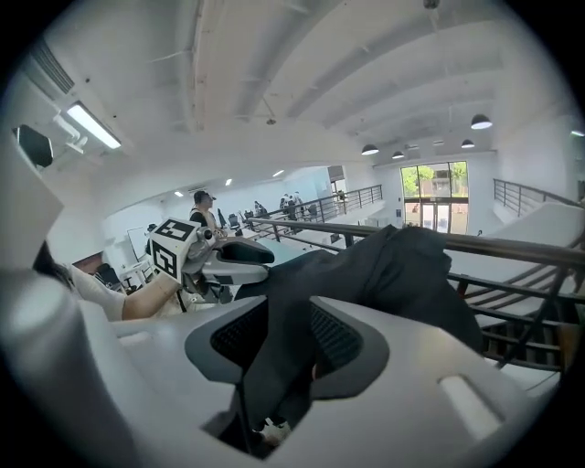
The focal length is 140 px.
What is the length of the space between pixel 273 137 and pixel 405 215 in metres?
7.258

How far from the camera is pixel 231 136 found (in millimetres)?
2934

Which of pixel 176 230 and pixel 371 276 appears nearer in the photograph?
pixel 371 276

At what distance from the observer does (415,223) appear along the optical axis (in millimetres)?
5558

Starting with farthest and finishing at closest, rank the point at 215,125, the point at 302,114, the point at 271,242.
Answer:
the point at 302,114
the point at 215,125
the point at 271,242

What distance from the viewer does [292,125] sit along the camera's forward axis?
11.671 feet

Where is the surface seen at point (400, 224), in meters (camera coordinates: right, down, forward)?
(5.827, -0.250, 6.156)

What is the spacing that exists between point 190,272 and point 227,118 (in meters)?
4.006

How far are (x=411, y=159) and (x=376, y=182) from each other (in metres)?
2.157

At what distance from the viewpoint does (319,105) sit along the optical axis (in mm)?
2891

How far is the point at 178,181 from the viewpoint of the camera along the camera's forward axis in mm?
2616

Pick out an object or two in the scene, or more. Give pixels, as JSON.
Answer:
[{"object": "black fabric", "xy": [275, 339]}]

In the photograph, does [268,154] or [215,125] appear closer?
[215,125]

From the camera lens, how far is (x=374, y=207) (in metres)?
6.221

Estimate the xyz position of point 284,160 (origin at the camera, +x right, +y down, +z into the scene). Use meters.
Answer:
(-0.157, -2.011, 3.802)

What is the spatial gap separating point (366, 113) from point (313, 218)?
381.3 cm

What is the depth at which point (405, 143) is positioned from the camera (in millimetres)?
3980

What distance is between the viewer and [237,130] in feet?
9.659
